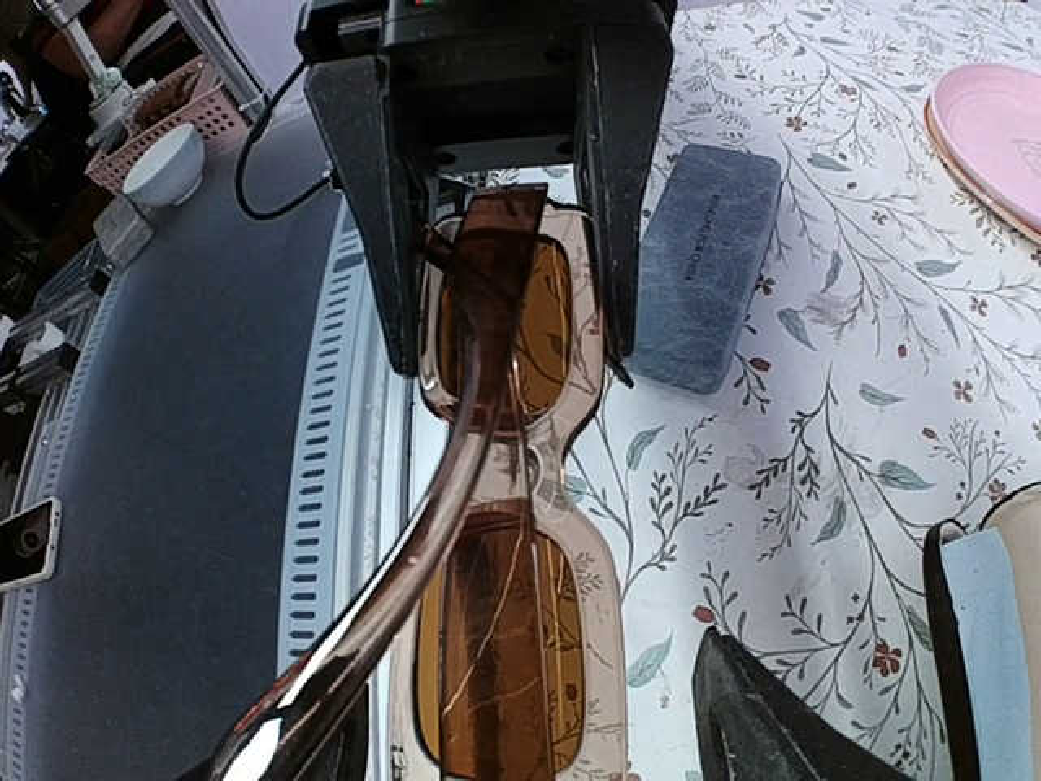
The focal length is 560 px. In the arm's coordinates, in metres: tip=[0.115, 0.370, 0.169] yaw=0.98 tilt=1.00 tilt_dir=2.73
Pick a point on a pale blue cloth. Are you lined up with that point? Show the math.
Pale blue cloth: pixel (978, 565)
Spot straight below the gripper: (530, 671)
Error right in the picture ≈ 0.165 m
Error up in the picture ≈ 0.018 m
Picture right, in the arm's axes = (cos(yaw), sin(yaw)) = (cos(0.98), sin(0.98)) = (0.557, 0.830)
Picture up, in the arm's axes = (-sin(yaw), cos(yaw)) = (-0.830, 0.557)
Move = error right × picture right + error up × picture up = 0.165 × (0.557, 0.830) + 0.018 × (-0.830, 0.557) = (0.077, 0.147) m
New position = tip + move = (0.115, 0.370) + (0.077, 0.147) = (0.192, 0.517) m
Length of the move = √(0.077² + 0.147²) = 0.166 m
Lined up (within 0.02 m)? 0.166 ≥ 0.02, so no
